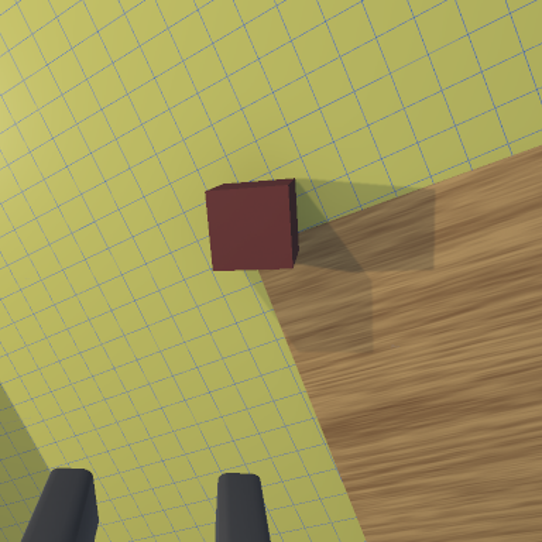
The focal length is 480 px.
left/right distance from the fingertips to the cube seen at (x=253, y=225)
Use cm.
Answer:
right 2.7 cm
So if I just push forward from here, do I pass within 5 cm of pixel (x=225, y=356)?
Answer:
no
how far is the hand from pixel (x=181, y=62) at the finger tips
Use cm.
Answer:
17.8 cm
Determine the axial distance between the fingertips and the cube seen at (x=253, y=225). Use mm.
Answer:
107 mm
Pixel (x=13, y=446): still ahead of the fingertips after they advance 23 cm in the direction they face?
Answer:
no
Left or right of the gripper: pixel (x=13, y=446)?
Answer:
left
